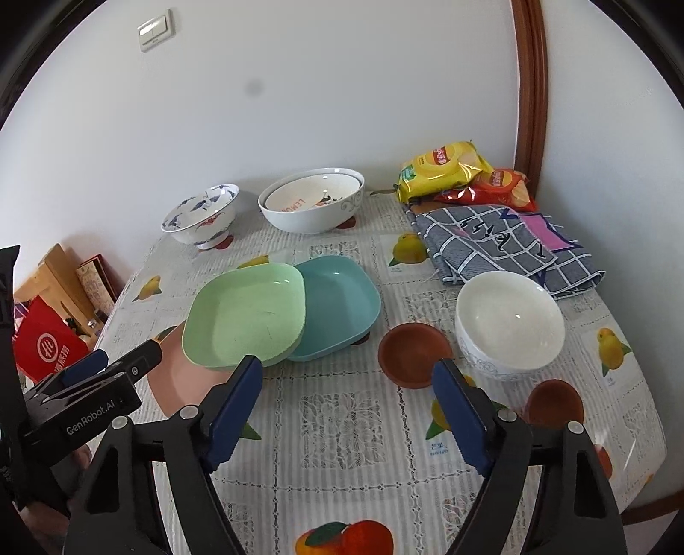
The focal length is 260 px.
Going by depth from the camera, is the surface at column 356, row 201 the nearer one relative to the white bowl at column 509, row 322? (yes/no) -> no
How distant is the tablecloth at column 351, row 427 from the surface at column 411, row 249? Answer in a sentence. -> The estimated distance from the tablecloth at column 351, row 427 to the surface at column 411, row 249 is 267 millimeters.
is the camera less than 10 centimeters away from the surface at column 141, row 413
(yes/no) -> no
